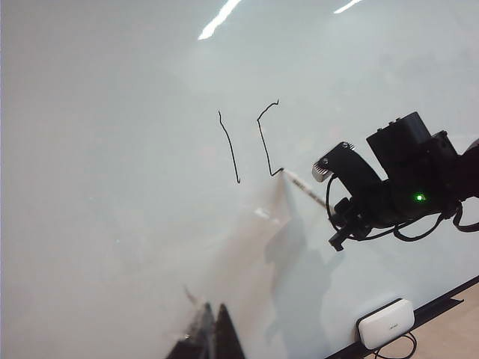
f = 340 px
**Sideways distance, fingertips to the whiteboard seen at <127, 211>?
1) 17.0 cm to the left
2) 17.0 cm to the right**
1) 17.0 cm to the left

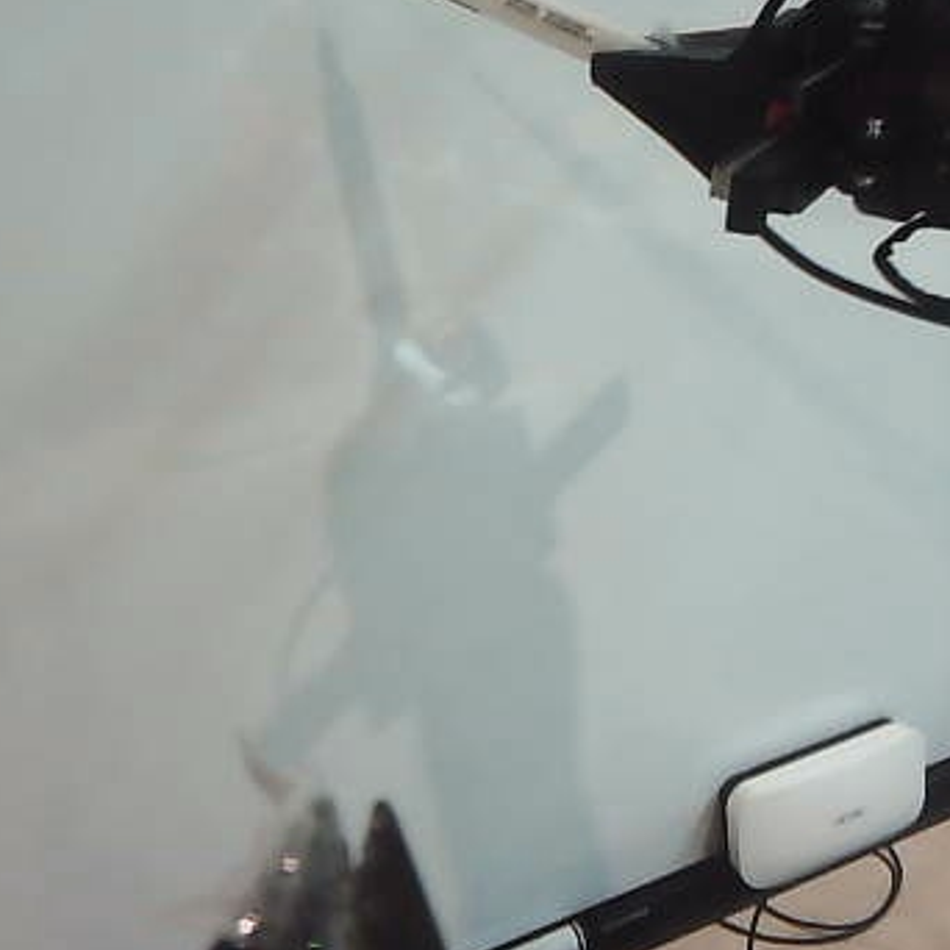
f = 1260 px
**Sideways distance, fingertips to the whiteboard seen at <156, 379>?
1) 12.3 cm to the right
2) 12.3 cm to the left**
2) 12.3 cm to the left

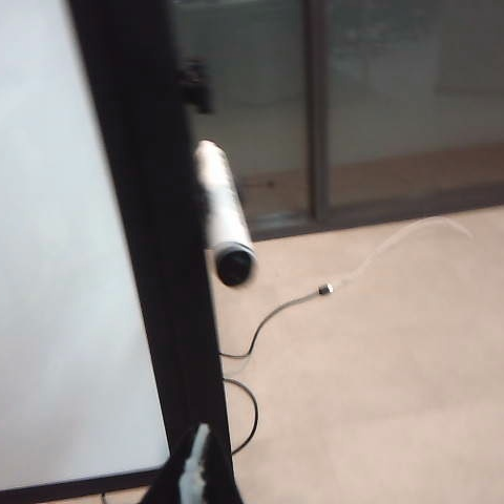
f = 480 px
**Sideways distance, fingertips to the whiteboard seen at <32, 389>?
1) 10.6 cm to the right
2) 10.6 cm to the left**
2) 10.6 cm to the left

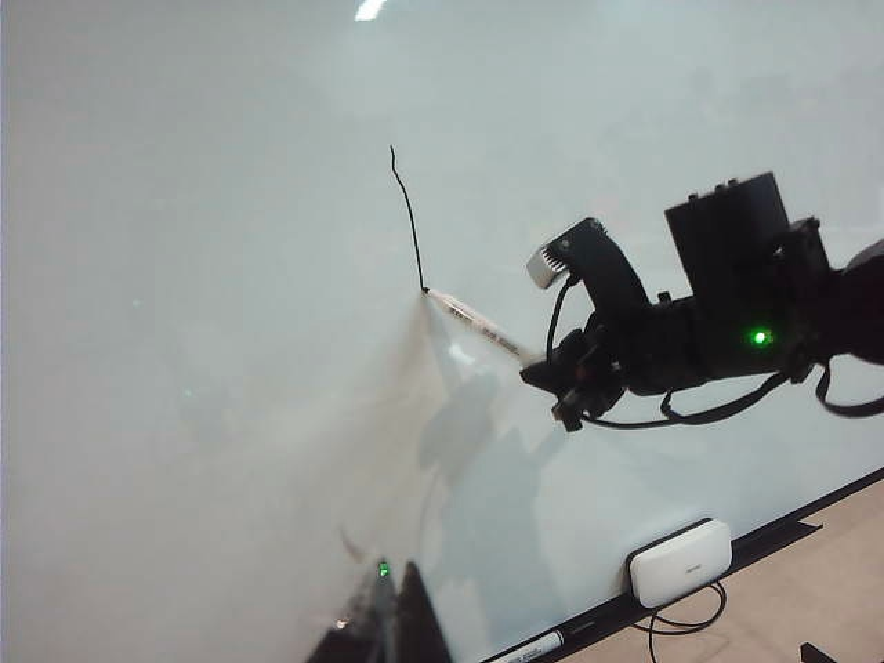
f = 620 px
**Sideways distance, fingertips to the whiteboard seen at <246, 415>?
1) 16.2 cm to the right
2) 16.2 cm to the left**
2) 16.2 cm to the left

